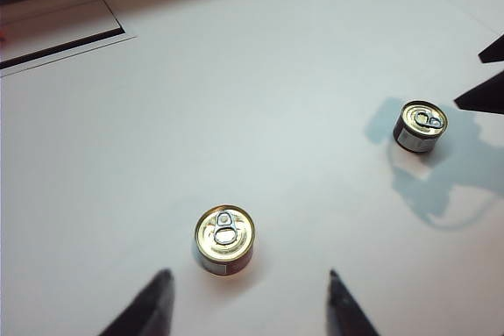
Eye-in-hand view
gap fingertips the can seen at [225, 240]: 27.1cm
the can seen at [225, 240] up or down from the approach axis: down
